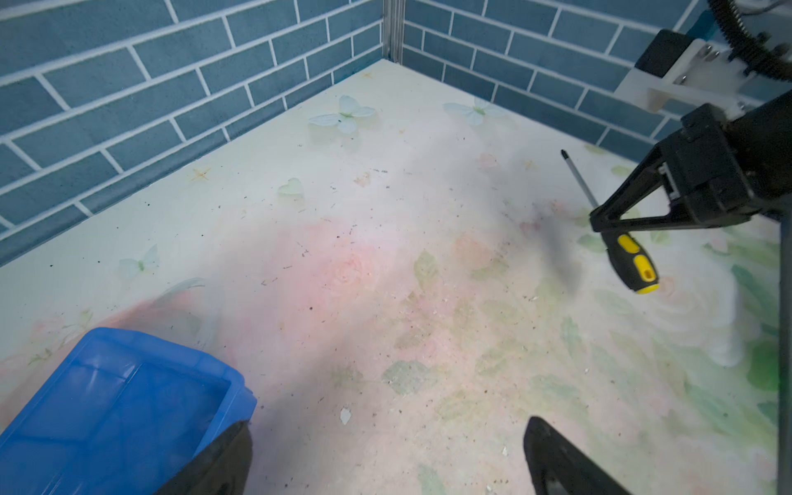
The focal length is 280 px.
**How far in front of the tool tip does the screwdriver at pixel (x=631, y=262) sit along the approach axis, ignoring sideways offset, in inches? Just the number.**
6.0

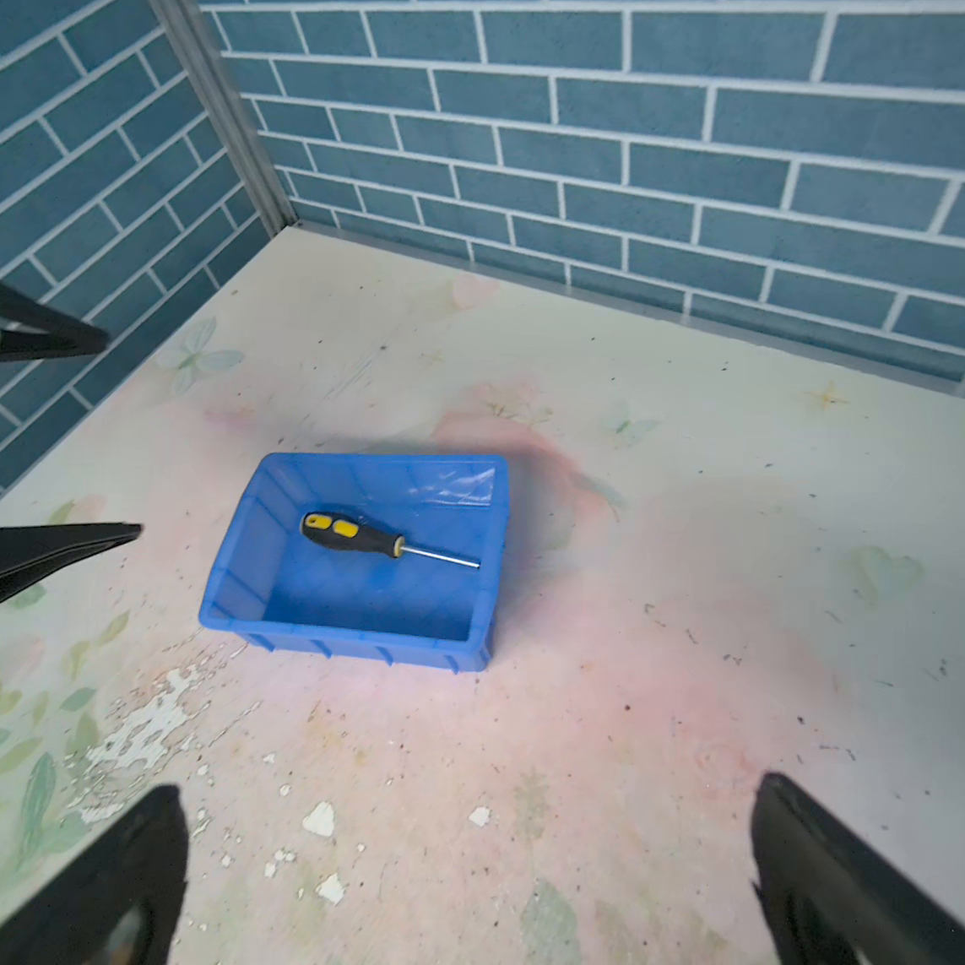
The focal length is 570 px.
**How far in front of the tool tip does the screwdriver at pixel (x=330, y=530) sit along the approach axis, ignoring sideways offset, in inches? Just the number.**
12.5

